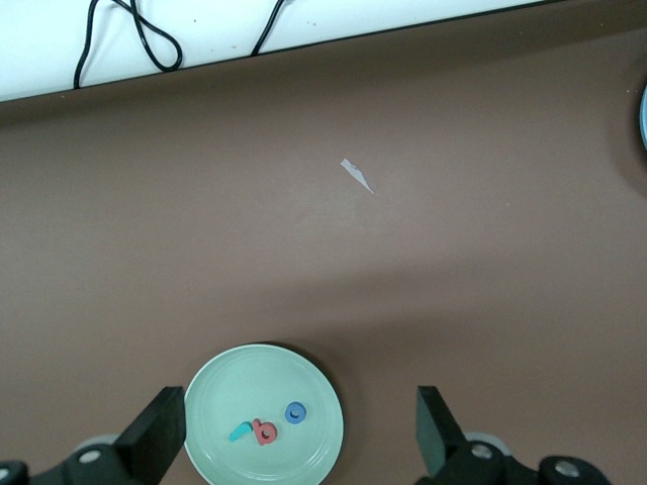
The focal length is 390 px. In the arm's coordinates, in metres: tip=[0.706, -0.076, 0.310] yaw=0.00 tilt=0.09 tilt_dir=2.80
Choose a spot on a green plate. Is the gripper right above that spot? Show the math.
Green plate: at (248, 383)
Spot straight below the gripper: (340, 282)
Gap right in the picture ~ -0.117 m
Gap up in the picture ~ -0.126 m
Picture right, in the arm's axes = (cos(yaw), sin(yaw)) = (cos(0.00), sin(0.00)) = (1.000, 0.000)
Picture up, in the arm's axes = (-sin(yaw), cos(yaw)) = (0.000, 1.000)
Move = gap right * picture right + gap up * picture up = -0.117 * (1.000, 0.000) + (-0.126) * (0.000, 1.000) = (-0.117, -0.126) m
New position = tip + move = (0.706, -0.076) + (-0.117, -0.126) = (0.589, -0.202) m
Distance to move = sqrt((-0.117)**2 + (-0.126)**2) = 0.172 m
Lined up (within 0.02 m)? 0.172 >= 0.02, so no
